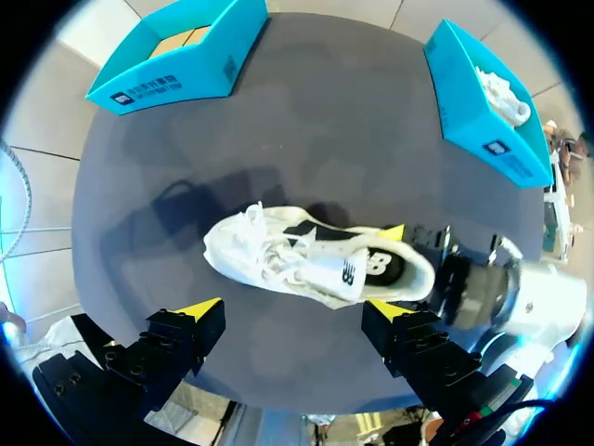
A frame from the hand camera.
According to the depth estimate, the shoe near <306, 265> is 0.194 m from the camera.
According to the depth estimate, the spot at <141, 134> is 0.295 m from the camera.
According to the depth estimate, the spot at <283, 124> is 0.283 m from the camera.
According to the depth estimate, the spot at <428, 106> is 0.267 m from the camera.
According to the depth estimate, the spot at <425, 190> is 0.276 m from the camera.
